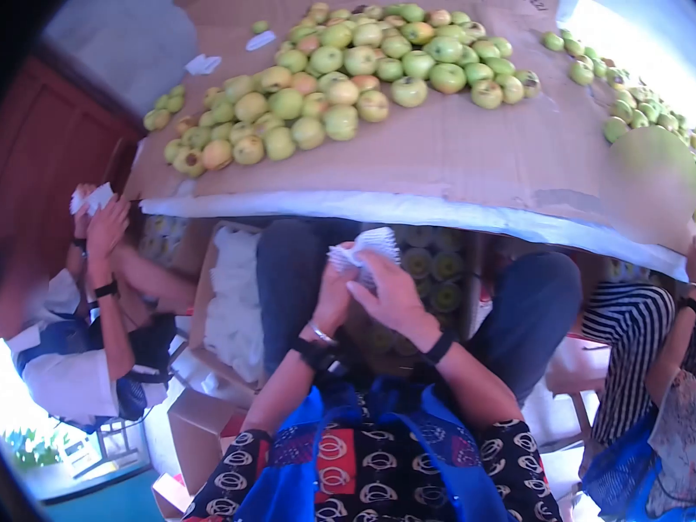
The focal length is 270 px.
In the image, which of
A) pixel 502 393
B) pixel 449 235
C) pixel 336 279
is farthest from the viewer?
pixel 449 235

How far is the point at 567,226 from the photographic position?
0.34 m

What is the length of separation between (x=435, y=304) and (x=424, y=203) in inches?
13.55

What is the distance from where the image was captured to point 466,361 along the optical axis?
319 millimetres

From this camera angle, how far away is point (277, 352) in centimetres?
39.2

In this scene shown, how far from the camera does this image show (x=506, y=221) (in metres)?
0.36

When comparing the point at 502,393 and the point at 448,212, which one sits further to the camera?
the point at 448,212

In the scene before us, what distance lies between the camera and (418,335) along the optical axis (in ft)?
1.14

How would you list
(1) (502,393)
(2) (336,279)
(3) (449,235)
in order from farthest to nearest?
(3) (449,235), (2) (336,279), (1) (502,393)

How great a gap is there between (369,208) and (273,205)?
0.588ft

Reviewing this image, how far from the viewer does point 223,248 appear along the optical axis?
0.69 metres

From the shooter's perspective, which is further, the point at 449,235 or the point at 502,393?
the point at 449,235

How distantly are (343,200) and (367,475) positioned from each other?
39.8 cm

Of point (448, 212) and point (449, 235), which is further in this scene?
point (449, 235)

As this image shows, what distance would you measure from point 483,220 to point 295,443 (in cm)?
40.9

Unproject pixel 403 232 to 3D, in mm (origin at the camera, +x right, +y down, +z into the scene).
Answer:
(152, -78, 718)

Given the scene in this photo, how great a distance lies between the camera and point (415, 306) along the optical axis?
1.176 ft

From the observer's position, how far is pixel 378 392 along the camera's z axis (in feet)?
1.11

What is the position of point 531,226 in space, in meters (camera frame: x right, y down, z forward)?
(0.295, -0.058, 0.357)

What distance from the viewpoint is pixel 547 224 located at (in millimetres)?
347

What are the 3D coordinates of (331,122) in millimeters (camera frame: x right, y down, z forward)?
(-32, -236, 413)

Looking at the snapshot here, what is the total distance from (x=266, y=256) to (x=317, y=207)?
123mm

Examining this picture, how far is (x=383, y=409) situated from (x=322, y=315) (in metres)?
0.16
